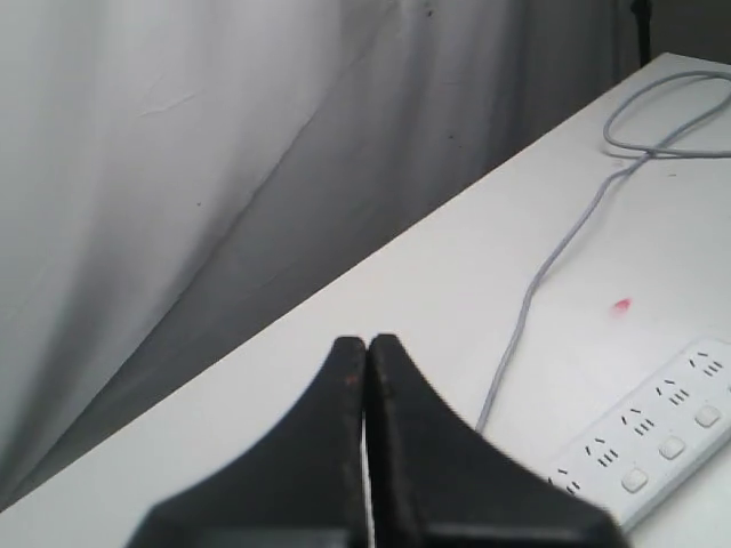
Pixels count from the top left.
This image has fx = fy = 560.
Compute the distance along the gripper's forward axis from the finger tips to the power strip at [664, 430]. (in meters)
0.283 meters.
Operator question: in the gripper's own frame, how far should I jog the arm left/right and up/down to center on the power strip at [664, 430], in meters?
Right: 0.245 meters, down: 0.232 meters.
